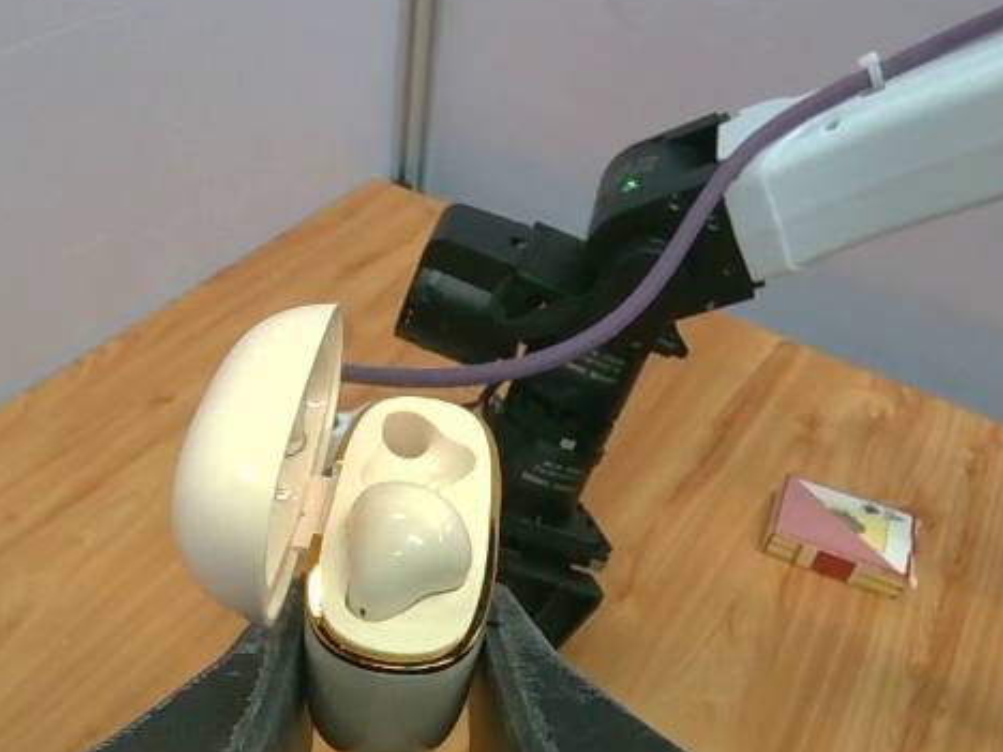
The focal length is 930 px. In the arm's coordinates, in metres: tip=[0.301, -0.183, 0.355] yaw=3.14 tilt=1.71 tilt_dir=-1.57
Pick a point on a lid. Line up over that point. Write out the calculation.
Lid: at (258, 433)
Spot straight below the gripper: (395, 599)
Gap right in the image ≈ -0.017 m
Gap up in the image ≈ -0.017 m, ignoring height (the point only appears above the landing spot because of the viewpoint)
Image right, in the arm's axes = (cos(yaw), sin(yaw)) = (cos(3.14), sin(3.14)) = (-1.000, 0.002)
Image up, in the arm's axes = (-sin(yaw), cos(yaw)) = (-0.002, -1.000)
Move = gap right × image right + gap up × image up = -0.017 × (-1.000, 0.002) + (-0.017) × (-0.002, -1.000) = (0.017, 0.017) m
New position = tip + move = (0.301, -0.183) + (0.017, 0.017) = (0.318, -0.166) m
Length of the move = √(0.017² + 0.017²) = 0.024 m
Lined up before moving (within 0.02 m)? 0.024 ≥ 0.02, so no
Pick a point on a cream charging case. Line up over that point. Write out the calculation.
Cream charging case: at (365, 519)
Spot straight below the gripper: (395, 599)
Gap right in the image ≈ -0.005 m
Gap up in the image ≈ -0.019 m, ignoring height (the point only appears above the landing spot because of the viewpoint)
Image right, in the arm's axes = (cos(yaw), sin(yaw)) = (cos(3.14), sin(3.14)) = (-1.000, 0.002)
Image up, in the arm's axes = (-sin(yaw), cos(yaw)) = (-0.002, -1.000)
Move = gap right × image right + gap up × image up = -0.005 × (-1.000, 0.002) + (-0.019) × (-0.002, -1.000) = (0.005, 0.019) m
New position = tip + move = (0.301, -0.183) + (0.005, 0.019) = (0.306, -0.164) m
Length of the move = √(0.005² + 0.019²) = 0.01965 m
Lined up before moving (within 0.02 m)? 0.01965 < 0.02, so yes
